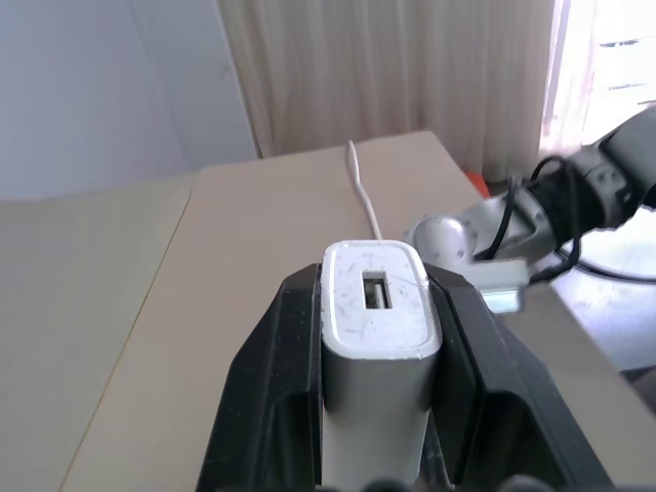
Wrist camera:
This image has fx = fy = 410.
Next, the distance between point (547, 374) and the white charger located at (374, 308). (in cm)
=> About 3.3 cm
Next, the distance between point (68, 433) and point (365, 386). (in cm)
=> About 34.3 cm
Next, the distance between point (367, 36) and point (468, 342). (in cm)
=> About 152.5 cm
Next, the distance between point (332, 329) and point (585, 183). (in cm)
=> About 29.4 cm
